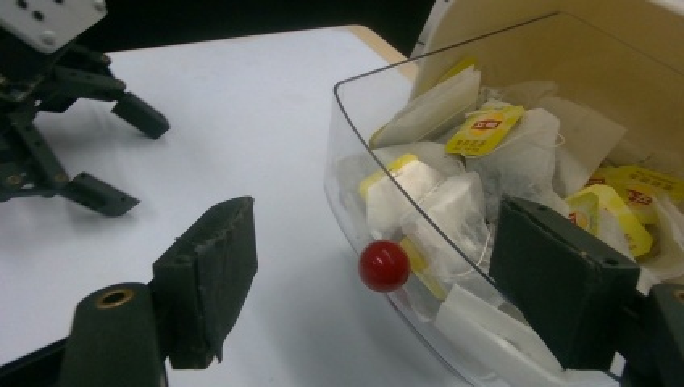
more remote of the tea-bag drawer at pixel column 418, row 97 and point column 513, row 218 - the tea-bag drawer at pixel column 418, row 97
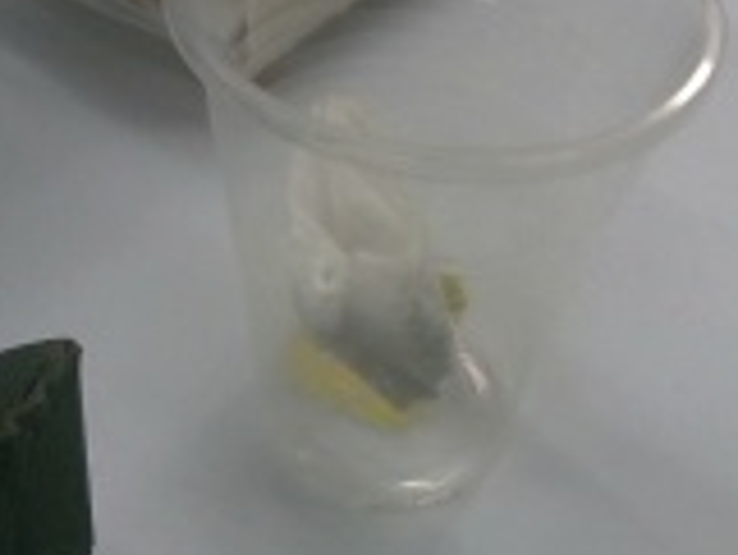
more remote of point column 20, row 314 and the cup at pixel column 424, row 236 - point column 20, row 314
